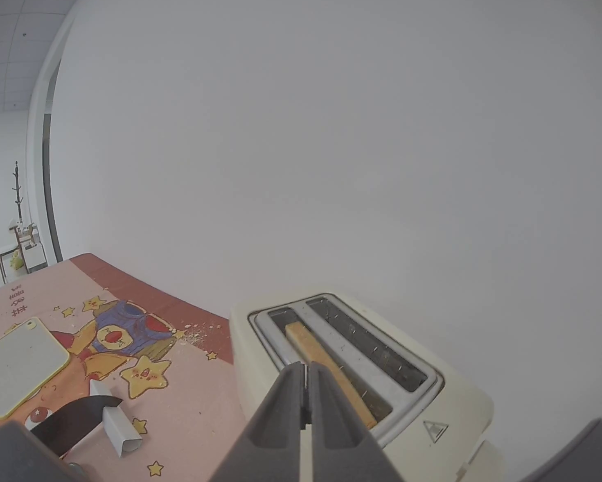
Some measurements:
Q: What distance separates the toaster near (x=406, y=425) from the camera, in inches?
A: 3.3 in.
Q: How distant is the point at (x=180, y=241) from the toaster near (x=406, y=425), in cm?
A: 45.5 cm.
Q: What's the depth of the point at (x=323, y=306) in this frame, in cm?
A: 20.5 cm.
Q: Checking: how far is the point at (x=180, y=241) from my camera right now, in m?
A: 0.405 m.
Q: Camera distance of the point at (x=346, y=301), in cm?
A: 21.9 cm.
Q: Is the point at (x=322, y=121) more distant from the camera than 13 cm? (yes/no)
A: Yes.
